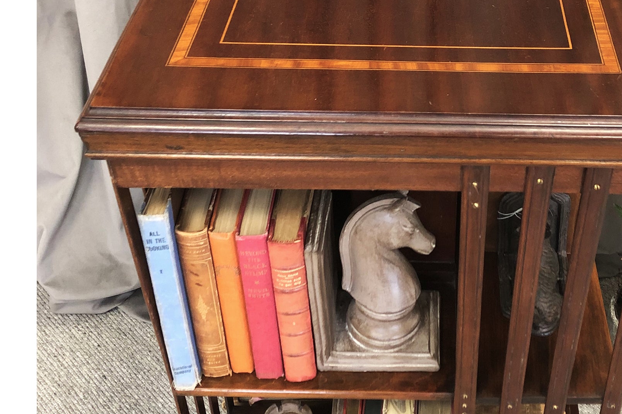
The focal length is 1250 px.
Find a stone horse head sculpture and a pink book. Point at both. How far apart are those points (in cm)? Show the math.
Stone horse head sculpture: pixel (382, 271), depth: about 138.7 cm
Pink book: pixel (259, 285), depth: about 132.3 cm
Offset across the image: about 13.0 cm
Depth offset = 138.7 - 132.3 = 6.4 cm
Straight-line distance = sqrt(offset across the image^2 + depth offset^2) = sqrt(13.0^2 + 6.4^2) = 14.5 cm
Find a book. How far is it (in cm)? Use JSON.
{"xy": [169, 286], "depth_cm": 129.7}
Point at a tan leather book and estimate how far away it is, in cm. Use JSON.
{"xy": [202, 280], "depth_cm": 131.2}
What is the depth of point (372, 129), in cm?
115.7
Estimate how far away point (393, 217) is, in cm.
134.7
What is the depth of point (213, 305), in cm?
133.5
